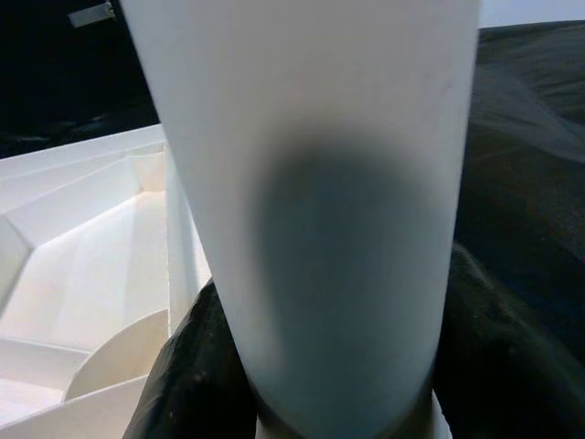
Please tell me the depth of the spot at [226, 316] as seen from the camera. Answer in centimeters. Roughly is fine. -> approx. 6 cm
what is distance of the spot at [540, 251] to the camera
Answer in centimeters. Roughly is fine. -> approx. 22 cm
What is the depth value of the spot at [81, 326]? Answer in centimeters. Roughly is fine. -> approx. 20 cm
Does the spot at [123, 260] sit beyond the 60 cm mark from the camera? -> nope
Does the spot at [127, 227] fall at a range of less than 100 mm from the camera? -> nope
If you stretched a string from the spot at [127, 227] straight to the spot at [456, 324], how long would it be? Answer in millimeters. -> approx. 272 mm
